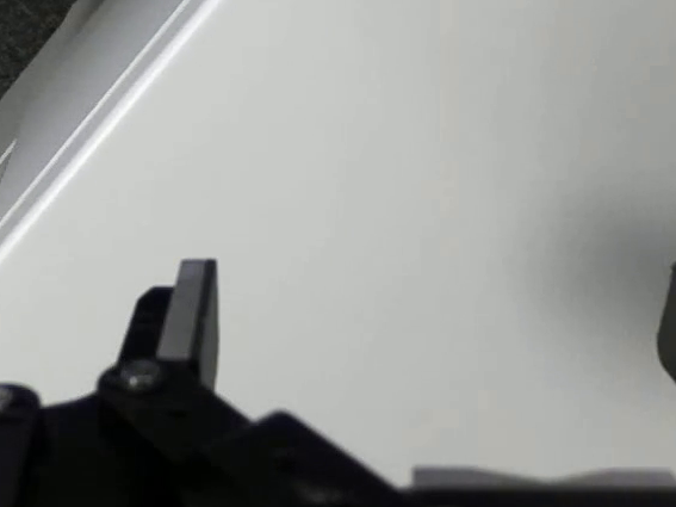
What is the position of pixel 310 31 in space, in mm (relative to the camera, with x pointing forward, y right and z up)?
(297, -10, 77)

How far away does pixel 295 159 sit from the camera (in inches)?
12.43

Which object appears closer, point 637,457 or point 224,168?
point 224,168

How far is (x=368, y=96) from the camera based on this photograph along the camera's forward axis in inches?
12.29

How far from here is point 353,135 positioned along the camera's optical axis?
317mm

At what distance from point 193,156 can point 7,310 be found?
0.290ft

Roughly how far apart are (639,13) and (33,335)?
254 millimetres

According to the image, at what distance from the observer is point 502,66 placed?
32.0 cm

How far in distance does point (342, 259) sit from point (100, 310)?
9.3cm

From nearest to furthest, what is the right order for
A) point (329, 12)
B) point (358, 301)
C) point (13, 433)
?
point (13, 433), point (329, 12), point (358, 301)

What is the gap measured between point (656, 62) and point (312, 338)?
0.169 m

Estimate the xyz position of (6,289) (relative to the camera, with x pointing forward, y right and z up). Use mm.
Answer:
(310, -120, -13)

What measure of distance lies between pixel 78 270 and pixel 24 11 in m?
0.903

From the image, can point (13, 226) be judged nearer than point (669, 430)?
Yes

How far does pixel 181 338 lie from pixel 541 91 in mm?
232

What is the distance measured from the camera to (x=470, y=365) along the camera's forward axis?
1.230 ft

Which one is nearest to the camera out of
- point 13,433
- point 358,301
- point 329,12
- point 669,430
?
point 13,433

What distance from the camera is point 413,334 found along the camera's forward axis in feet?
1.185

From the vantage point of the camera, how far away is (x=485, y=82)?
0.321 meters

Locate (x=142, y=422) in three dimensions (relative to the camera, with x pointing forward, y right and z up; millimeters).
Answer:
(108, -24, -21)

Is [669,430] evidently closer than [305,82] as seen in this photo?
No

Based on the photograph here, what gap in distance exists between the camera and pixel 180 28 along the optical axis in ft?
0.948

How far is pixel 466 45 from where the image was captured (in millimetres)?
313
